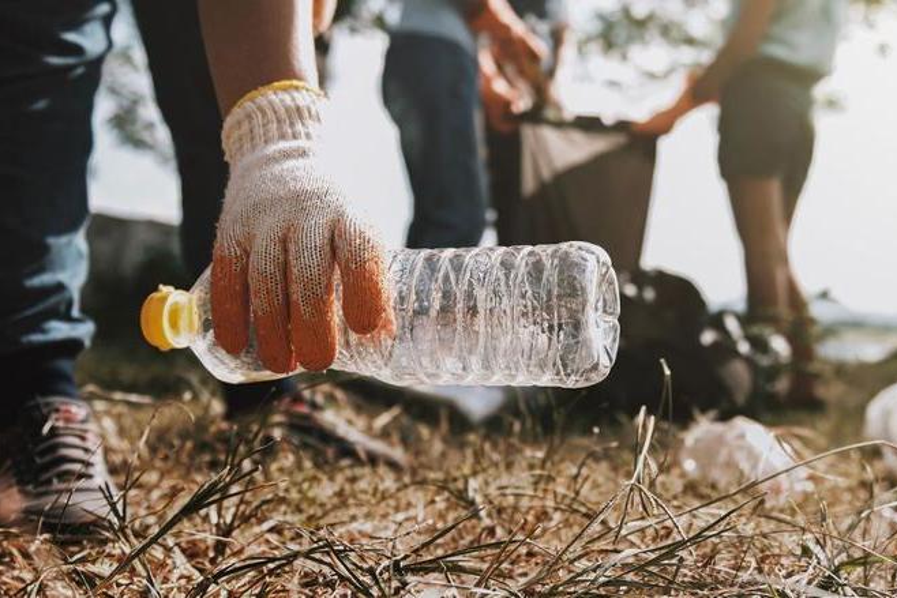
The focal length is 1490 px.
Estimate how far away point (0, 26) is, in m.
0.99
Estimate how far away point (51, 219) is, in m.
1.02
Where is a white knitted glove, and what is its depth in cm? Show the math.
Position in the image: (291, 239)
Endpoints: (271, 86), (310, 369)
Span in the image = sqrt((310 - 271)^2 + (369 - 86)^2) = 286 px
True span ≈ 15.1 cm
Distance = focal length * true span / span in the image = 1490 * 15.1 / 286 = 78.7 cm
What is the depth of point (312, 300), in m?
0.77
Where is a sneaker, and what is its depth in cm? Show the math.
Position in the image: (326, 432)
Endpoints: (235, 418), (406, 463)
Span in the image = sqrt((406 - 235)^2 + (463 - 418)^2) = 177 px
True span ≈ 14.5 cm
Distance = focal length * true span / span in the image = 1490 * 14.5 / 177 = 122.1 cm
